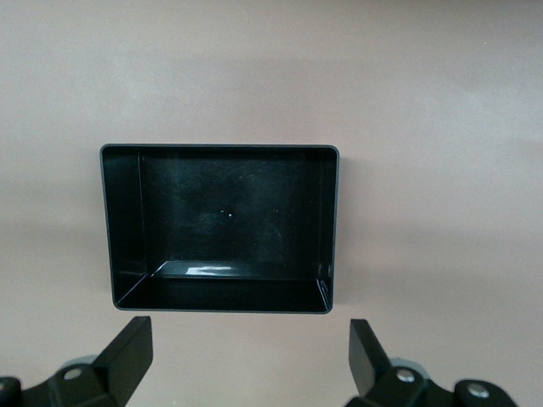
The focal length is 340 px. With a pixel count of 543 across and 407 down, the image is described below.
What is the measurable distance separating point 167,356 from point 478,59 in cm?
71.4

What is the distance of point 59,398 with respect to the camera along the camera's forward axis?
0.096m

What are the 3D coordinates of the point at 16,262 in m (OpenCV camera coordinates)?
(-0.445, 0.103, 0.589)

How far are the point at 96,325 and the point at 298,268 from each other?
1.246ft

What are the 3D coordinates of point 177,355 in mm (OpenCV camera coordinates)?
(-171, 275, 608)

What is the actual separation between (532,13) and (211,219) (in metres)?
0.576

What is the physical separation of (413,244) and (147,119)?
480mm

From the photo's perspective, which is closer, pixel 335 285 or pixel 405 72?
pixel 405 72

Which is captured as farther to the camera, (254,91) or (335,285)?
(335,285)

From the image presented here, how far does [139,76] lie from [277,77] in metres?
0.216

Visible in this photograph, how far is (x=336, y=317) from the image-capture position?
582 millimetres

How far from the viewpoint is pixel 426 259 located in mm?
557

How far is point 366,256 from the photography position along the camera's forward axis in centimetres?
56.1

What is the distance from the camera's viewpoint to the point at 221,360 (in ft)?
1.987

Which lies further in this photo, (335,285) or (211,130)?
(335,285)

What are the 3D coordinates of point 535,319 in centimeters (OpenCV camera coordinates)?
(45.3, 19.9, 56.5)

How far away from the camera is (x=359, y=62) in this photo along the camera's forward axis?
0.510m

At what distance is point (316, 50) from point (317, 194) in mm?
221

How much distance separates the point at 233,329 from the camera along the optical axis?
1.949ft

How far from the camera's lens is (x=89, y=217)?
0.570 meters

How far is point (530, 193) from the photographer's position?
1.745ft
